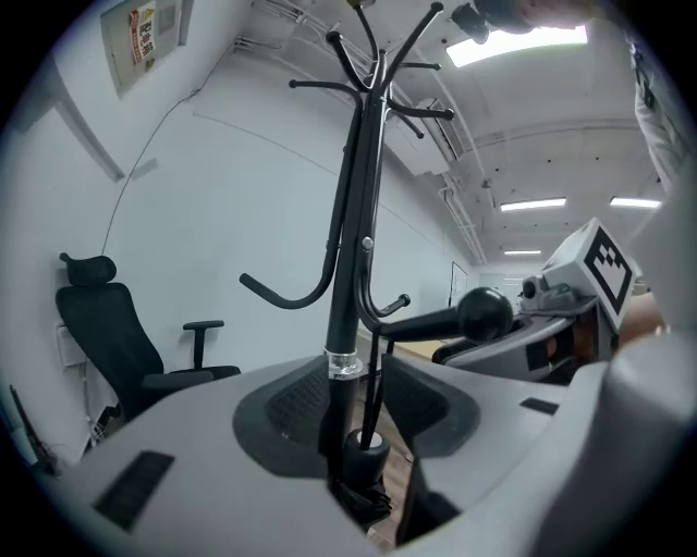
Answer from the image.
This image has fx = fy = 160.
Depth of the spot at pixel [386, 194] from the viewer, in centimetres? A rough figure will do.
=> about 192 centimetres
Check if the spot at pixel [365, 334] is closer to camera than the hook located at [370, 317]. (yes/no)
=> no
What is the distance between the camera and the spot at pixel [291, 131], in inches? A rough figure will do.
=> about 43 inches
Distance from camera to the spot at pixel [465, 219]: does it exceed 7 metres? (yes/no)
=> no
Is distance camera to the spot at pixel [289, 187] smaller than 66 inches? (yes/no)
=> yes
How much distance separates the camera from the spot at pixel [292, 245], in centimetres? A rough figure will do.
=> about 119 centimetres
